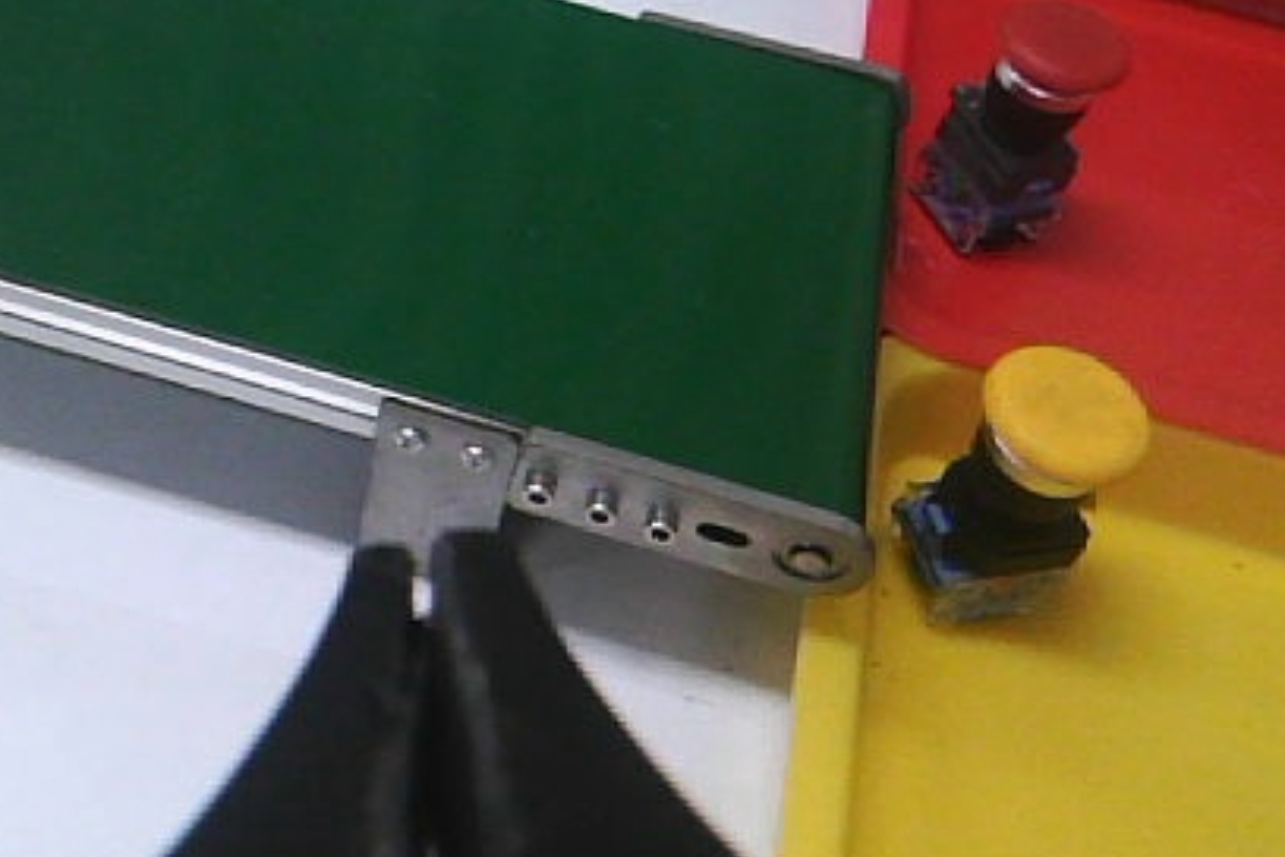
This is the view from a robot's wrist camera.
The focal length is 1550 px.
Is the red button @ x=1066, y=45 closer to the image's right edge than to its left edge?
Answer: Yes.
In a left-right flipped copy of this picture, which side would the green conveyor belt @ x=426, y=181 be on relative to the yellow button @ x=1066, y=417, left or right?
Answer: Right.
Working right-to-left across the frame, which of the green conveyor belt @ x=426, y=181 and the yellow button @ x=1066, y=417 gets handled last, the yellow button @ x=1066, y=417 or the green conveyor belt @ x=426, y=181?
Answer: The green conveyor belt.
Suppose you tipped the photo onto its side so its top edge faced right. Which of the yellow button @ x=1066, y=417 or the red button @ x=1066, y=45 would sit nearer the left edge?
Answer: The yellow button.
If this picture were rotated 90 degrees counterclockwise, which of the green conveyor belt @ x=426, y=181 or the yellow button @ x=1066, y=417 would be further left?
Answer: The green conveyor belt.
